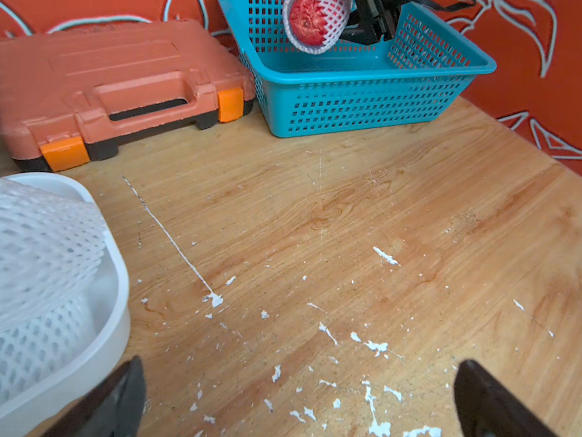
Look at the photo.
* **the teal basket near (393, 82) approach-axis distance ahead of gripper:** 35.3 centimetres
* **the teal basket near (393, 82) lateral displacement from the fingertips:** right: 11.4 centimetres
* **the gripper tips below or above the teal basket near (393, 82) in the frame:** below
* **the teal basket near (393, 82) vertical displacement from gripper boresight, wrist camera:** up: 2.3 centimetres
